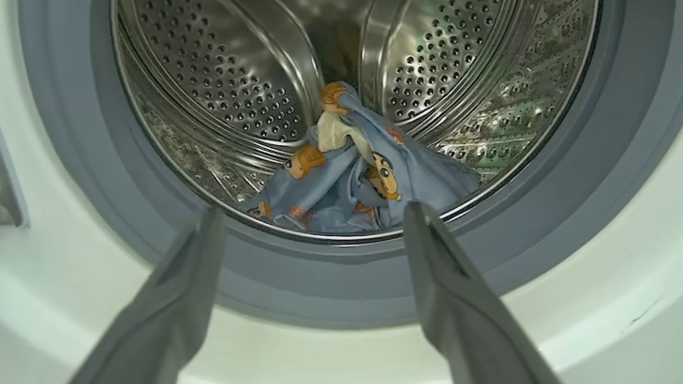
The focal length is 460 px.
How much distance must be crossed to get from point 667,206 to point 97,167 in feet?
1.06

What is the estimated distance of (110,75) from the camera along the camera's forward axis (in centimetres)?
21.0

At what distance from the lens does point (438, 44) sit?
54.9 centimetres

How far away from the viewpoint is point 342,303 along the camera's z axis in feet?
0.99

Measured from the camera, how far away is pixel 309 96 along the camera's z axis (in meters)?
0.55

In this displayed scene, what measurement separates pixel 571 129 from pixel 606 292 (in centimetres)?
11.3

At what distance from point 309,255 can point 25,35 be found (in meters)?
0.22

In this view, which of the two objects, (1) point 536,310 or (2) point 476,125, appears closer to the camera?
(1) point 536,310

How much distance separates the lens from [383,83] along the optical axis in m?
0.56

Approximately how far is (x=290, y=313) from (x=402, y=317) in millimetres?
74

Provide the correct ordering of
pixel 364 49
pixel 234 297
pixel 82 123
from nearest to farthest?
pixel 82 123 → pixel 234 297 → pixel 364 49

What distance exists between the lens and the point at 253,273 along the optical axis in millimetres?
291

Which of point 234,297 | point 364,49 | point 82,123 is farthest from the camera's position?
point 364,49

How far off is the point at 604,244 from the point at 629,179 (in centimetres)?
5.2

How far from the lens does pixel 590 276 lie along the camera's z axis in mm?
313

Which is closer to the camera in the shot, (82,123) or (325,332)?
(82,123)

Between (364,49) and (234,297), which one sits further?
(364,49)

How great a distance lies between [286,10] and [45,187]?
13.43 inches

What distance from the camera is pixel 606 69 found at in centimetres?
27.0

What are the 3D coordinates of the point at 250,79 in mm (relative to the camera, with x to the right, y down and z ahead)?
(-108, -134, 537)

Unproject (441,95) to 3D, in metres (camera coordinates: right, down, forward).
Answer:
(0.129, -0.124, 0.585)

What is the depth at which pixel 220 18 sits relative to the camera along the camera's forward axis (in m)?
0.49

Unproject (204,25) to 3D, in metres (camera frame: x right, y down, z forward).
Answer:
(-0.152, -0.185, 0.493)
